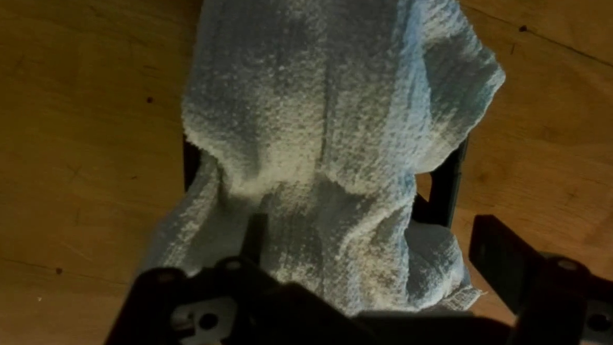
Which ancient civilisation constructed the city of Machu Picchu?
Machu Picchu was constructed by the Inca civilisation.
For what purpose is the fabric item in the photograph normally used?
It is normally used for drying or wiping things.
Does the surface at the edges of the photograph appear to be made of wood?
Yes, the surface appears to be made of wood.
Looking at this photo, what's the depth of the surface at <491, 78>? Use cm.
About 16.7 centimetres.
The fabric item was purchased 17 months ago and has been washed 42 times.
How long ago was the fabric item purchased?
17 months ago
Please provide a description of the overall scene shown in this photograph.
A pale, textured towel lies crumpled over a dark object, of which only parts of the black edges are visible, on a brown wooden surface. Black gripper parts appear along the bottom of the view. The lighting is rather dim, with a bluish tint on parts of the fabric.
